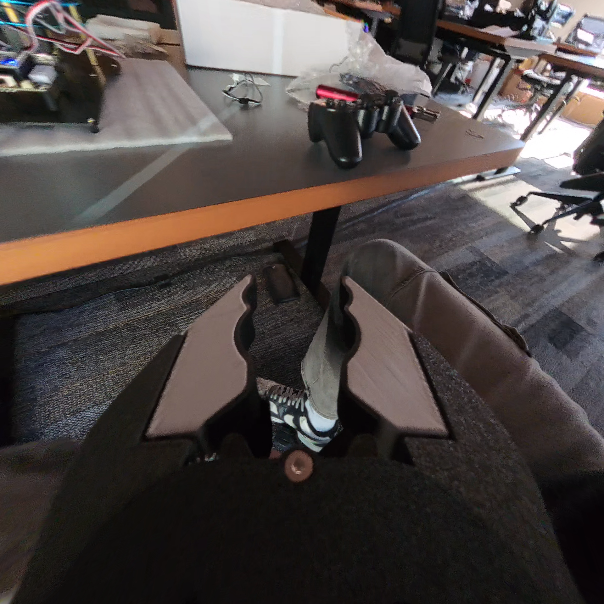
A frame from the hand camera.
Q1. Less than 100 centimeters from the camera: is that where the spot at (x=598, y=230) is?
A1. no

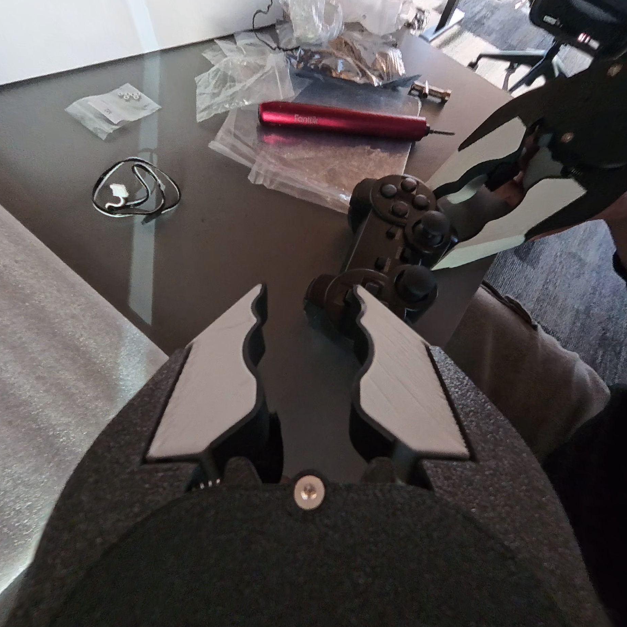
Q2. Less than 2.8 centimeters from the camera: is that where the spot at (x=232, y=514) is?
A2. no

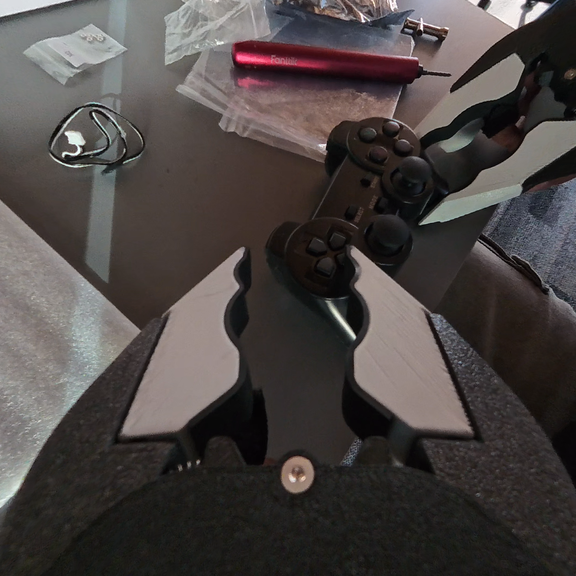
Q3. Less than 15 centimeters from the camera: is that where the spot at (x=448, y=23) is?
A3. no

